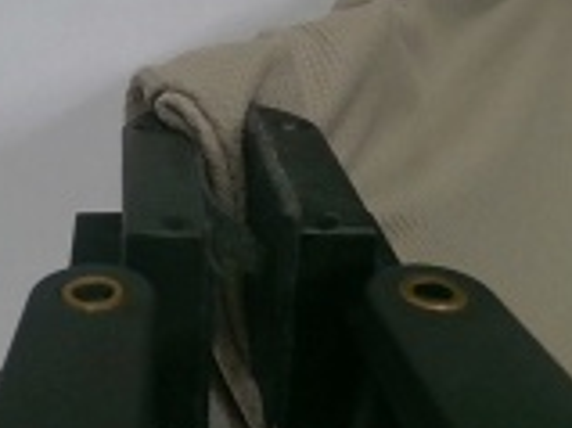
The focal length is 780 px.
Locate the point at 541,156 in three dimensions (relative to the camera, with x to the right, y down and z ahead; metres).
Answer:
(0.060, -0.014, 0.203)

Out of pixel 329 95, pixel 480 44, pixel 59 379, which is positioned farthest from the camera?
pixel 480 44

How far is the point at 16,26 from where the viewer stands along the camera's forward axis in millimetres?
177

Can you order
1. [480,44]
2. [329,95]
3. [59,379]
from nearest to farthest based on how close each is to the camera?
[59,379] < [329,95] < [480,44]

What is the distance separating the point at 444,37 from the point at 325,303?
125mm

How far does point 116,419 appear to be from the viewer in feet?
0.193

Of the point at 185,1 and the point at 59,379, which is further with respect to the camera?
the point at 185,1

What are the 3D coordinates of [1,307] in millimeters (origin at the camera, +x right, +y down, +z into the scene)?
(-54, 18, 142)

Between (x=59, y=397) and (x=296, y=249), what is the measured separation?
3.2 centimetres

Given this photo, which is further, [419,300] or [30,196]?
[30,196]

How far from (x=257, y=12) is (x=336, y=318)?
0.464ft

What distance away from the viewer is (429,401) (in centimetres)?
6.5

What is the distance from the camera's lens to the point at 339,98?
0.519ft

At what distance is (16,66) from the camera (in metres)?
0.171

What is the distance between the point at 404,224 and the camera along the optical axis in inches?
6.96

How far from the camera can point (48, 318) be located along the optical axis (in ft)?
0.228

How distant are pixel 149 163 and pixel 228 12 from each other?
0.120 m

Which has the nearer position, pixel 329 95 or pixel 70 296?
pixel 70 296

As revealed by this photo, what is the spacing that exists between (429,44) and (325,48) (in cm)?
4.3

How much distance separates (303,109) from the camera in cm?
14.3

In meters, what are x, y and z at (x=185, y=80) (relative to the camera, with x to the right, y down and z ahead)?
(-0.015, -0.020, 0.117)

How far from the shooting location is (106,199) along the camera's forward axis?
162 mm
